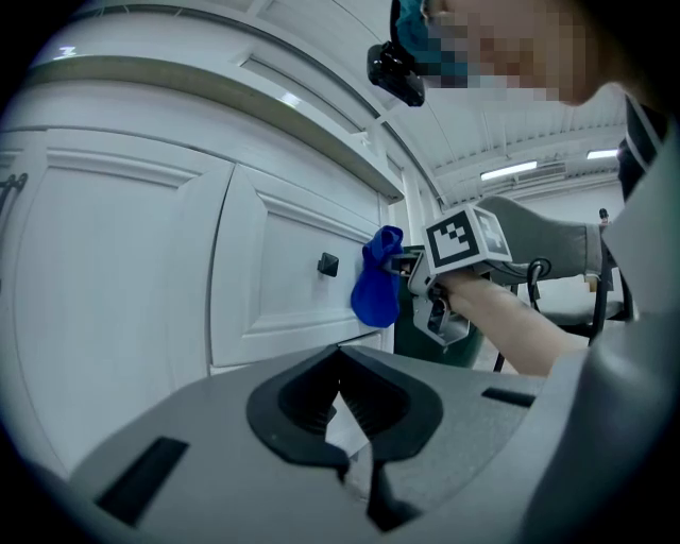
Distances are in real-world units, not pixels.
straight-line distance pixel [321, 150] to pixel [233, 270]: 25cm
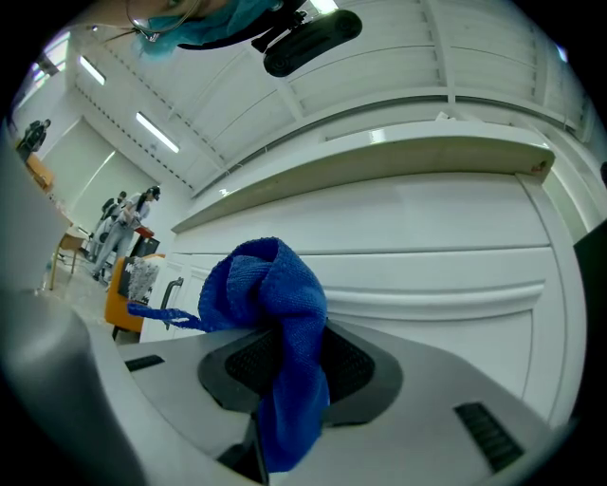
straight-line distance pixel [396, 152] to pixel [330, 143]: 8cm
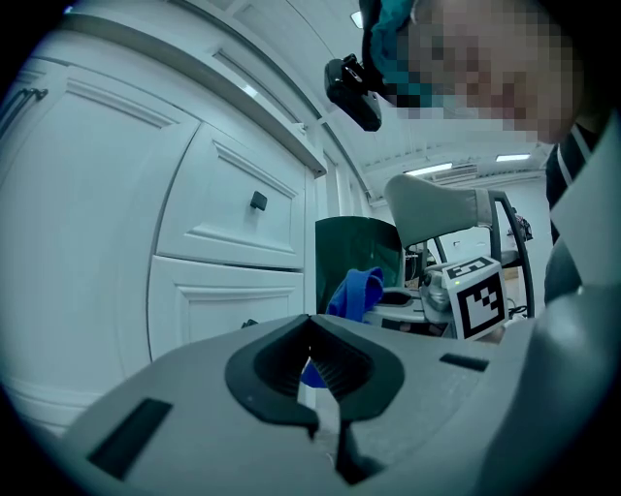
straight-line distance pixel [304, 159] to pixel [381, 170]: 344cm
